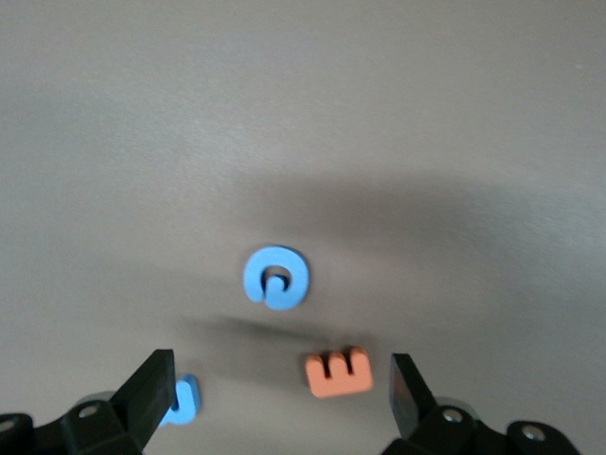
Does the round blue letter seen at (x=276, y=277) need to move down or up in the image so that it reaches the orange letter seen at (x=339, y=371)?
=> Down.
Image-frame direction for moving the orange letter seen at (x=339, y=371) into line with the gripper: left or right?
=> Left.
